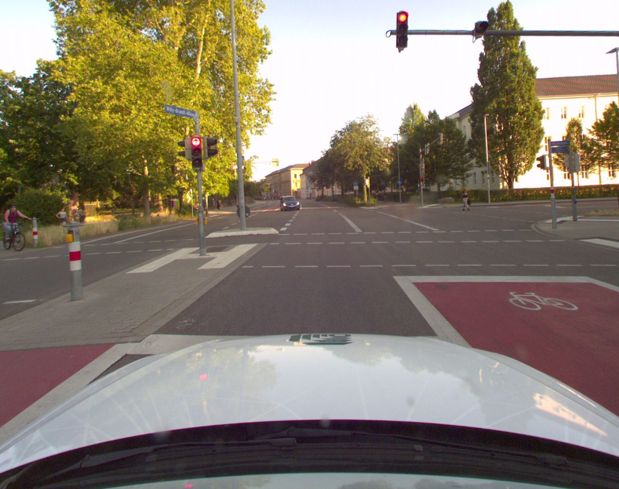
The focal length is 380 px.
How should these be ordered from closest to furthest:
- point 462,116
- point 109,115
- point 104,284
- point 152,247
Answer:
point 104,284, point 152,247, point 109,115, point 462,116

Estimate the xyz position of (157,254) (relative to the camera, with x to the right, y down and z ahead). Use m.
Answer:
(-4.48, 0.25, 11.35)

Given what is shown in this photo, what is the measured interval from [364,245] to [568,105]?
53636mm

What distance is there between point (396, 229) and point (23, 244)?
15012mm

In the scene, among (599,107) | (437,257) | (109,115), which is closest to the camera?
(437,257)

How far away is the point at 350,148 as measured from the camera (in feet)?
138

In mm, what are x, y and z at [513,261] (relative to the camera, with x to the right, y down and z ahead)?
(4518, 347, 8364)

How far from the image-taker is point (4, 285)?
27.1 feet

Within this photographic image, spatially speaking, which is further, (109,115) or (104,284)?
(109,115)

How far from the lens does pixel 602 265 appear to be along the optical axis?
7.84 m

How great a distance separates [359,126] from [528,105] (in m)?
17.3

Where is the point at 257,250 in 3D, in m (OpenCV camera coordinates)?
(-1.50, 0.12, 10.92)

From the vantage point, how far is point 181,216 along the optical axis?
121 feet

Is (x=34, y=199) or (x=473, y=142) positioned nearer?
(x=34, y=199)

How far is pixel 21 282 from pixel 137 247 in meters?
5.55

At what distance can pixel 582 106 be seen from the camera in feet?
160

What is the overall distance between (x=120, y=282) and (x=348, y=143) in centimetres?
3732

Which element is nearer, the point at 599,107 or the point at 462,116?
the point at 599,107

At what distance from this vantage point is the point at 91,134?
77.3ft

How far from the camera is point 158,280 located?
7.43m

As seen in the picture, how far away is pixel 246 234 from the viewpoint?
15664mm

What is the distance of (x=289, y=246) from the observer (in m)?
11.3

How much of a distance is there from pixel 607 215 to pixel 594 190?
68.0ft
